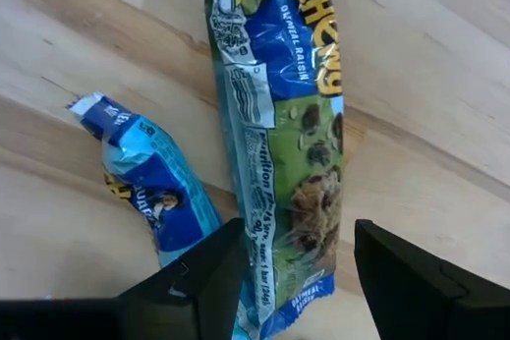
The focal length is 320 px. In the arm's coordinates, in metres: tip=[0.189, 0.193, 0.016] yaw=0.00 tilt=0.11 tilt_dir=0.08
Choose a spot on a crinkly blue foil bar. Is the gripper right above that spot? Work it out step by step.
Crinkly blue foil bar: at (288, 165)
Spot straight below the gripper: (300, 233)
Offset right in the picture ≈ -0.007 m
Offset up in the picture ≈ 0.027 m
Picture right, in the arm's axes = (cos(yaw), sin(yaw)) = (cos(0.00), sin(0.00)) = (1.000, 0.000)
Picture up, in the arm's axes = (-sin(yaw), cos(yaw)) = (0.000, 1.000)
Move = offset right × picture right + offset up × picture up = -0.007 × (1.000, 0.000) + 0.027 × (0.000, 1.000) = (-0.007, 0.027) m
New position = tip + move = (0.189, 0.193) + (-0.007, 0.027) = (0.182, 0.220) m
Length of the move = √((-0.007)² + 0.027²) = 0.028 m
Lined up (within 0.02 m)? 0.028 ≥ 0.02, so no
